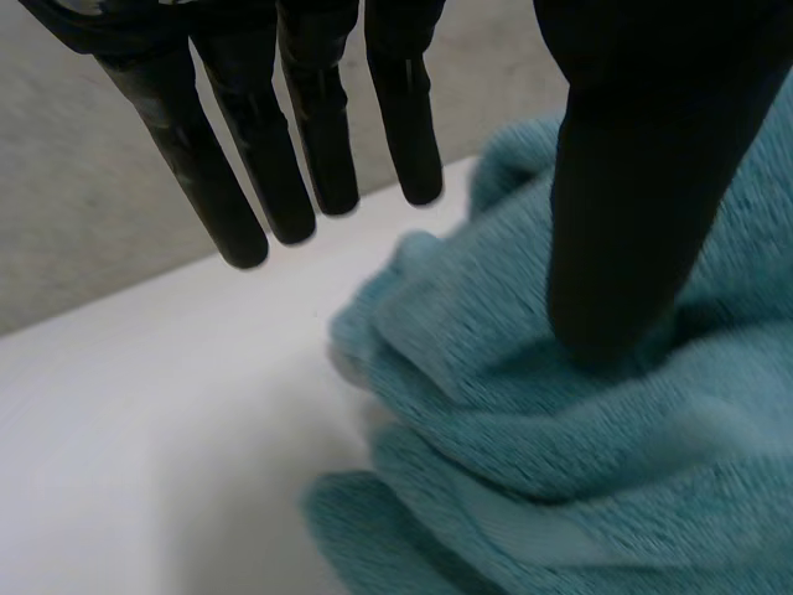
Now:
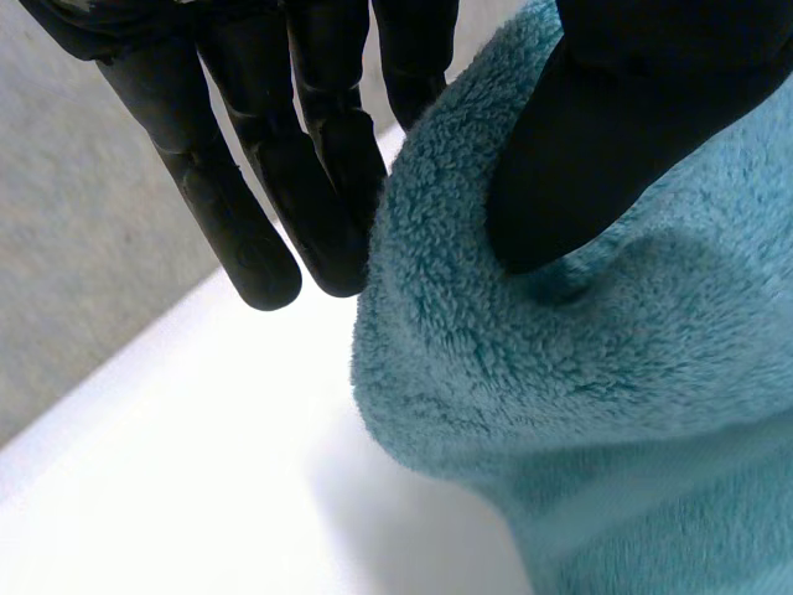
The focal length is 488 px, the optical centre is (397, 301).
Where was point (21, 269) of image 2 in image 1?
out of view
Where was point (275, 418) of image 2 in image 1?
[221, 469]
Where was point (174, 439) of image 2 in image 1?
[82, 457]
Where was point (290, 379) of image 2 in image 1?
[253, 424]
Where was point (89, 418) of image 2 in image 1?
out of view
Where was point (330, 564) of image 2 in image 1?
out of view
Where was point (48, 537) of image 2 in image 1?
out of view
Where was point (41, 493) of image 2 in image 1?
out of view
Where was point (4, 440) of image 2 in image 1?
out of view
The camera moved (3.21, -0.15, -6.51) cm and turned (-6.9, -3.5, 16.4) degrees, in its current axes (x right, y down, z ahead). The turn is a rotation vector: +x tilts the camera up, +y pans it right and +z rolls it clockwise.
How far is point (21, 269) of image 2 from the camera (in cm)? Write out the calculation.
Match in image 1: out of view, so can't triangulate
Estimated depth ≈ 55.1 cm
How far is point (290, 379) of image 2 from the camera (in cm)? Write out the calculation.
Match in image 1: (253, 424)
Lens distortion: small
Corrected for the turn = (253, 424) rotated by (6.9, 3.5, -16.4) degrees = (318, 392)
Disparity in x = 318 − 290 = 28 px
Pixels from centre = 318 − 397 = -79 px
Depth = (focal length × move right − pixels from centre × move ahead) ÷ disparity = (488 × 3.21 − (-79) × (-6.51)) ÷ 28 = (1566.48 − 514.29) ÷ 28 = 1052.19 ÷ 28 = 37.6 cm
